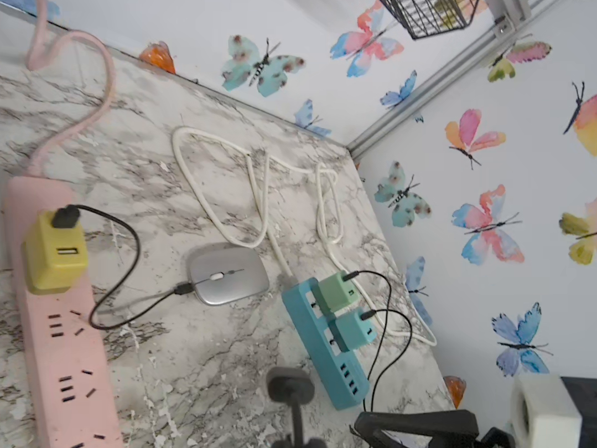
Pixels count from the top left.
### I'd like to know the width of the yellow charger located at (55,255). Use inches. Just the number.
1.7

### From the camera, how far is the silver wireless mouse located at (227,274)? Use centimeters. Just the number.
41.3

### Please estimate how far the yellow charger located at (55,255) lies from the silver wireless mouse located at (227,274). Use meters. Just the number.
0.194

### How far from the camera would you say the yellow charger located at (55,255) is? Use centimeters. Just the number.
23.8

